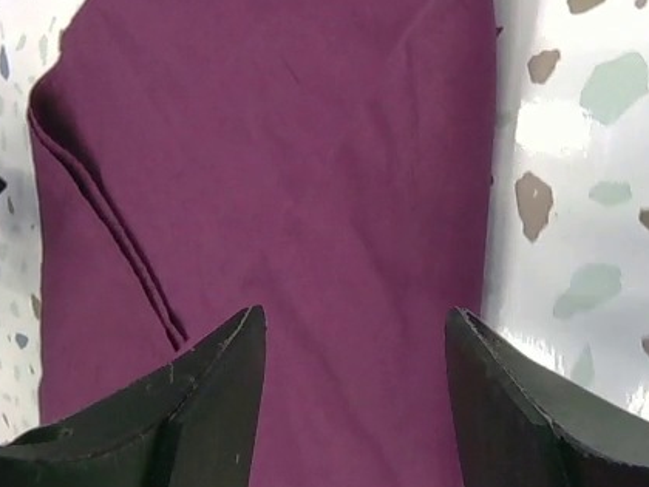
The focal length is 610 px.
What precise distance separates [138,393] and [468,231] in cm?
13.0

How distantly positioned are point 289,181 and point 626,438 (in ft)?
0.63

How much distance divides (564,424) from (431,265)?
134 millimetres

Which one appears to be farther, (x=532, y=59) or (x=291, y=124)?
(x=291, y=124)

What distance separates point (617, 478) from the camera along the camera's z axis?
4.9cm

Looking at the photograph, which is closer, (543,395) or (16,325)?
(543,395)

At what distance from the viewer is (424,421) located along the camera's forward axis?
21.9 centimetres

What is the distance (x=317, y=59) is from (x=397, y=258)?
8.2 cm

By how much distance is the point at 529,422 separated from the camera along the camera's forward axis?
0.253ft

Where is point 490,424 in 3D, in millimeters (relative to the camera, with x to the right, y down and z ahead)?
(27, 29, 97)

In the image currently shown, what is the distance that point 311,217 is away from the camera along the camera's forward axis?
0.794 feet

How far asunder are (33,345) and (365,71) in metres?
0.32

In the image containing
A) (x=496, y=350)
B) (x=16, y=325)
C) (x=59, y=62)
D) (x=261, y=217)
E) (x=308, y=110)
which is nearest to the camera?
(x=496, y=350)

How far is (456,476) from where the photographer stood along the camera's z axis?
8.37 inches

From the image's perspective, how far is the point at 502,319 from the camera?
0.643ft

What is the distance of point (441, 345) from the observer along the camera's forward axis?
21.0 centimetres

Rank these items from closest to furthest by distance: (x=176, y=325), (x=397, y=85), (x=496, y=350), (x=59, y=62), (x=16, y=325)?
1. (x=496, y=350)
2. (x=397, y=85)
3. (x=176, y=325)
4. (x=59, y=62)
5. (x=16, y=325)

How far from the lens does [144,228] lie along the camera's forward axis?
1.034ft

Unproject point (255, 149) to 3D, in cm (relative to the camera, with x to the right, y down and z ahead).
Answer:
(-2.9, -3.9, 25.7)

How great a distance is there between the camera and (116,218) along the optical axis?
0.33 meters

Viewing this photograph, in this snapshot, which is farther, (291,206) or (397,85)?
(291,206)

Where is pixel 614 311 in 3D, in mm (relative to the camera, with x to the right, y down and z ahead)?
(85, 20, 173)

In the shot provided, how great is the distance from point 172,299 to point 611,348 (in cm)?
20.8
